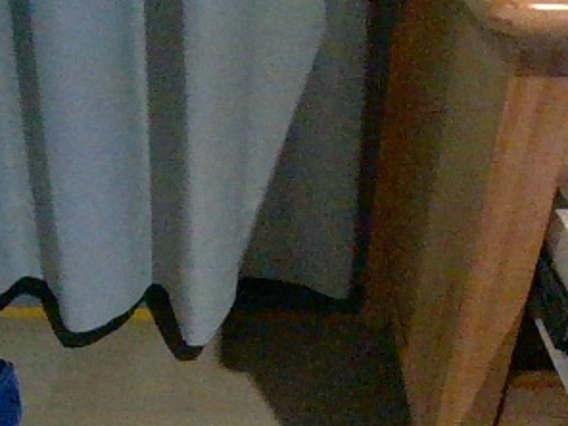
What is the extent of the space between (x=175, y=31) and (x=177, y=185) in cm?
16.1

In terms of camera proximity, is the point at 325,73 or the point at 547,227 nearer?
the point at 547,227

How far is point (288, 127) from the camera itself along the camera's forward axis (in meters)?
0.814

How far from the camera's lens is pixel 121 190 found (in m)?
0.778

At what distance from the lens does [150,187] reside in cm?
81.5

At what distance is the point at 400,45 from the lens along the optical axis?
70.0 centimetres

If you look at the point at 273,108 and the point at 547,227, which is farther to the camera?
the point at 273,108

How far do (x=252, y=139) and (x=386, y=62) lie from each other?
0.156 m

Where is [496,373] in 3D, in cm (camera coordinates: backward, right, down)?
(-47.4, 13.0, 9.9)

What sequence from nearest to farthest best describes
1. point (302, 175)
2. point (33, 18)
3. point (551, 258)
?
point (551, 258) < point (33, 18) < point (302, 175)

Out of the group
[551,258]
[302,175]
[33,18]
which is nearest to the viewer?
[551,258]

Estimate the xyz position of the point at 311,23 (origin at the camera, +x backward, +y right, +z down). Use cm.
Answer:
(-74.7, 2.6, -18.2)

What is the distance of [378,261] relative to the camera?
2.528ft

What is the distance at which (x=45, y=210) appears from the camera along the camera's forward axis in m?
0.823

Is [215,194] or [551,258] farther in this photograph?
[215,194]

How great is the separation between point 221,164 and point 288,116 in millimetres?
99

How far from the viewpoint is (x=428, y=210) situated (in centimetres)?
55.4

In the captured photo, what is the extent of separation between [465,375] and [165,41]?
1.376 ft

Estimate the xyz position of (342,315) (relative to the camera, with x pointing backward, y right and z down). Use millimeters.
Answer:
(-944, 71, 126)

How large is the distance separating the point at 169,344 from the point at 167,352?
0.048 ft

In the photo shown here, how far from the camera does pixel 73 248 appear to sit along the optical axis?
0.800 metres

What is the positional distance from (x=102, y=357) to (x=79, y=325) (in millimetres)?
45

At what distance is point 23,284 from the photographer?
93.3 centimetres
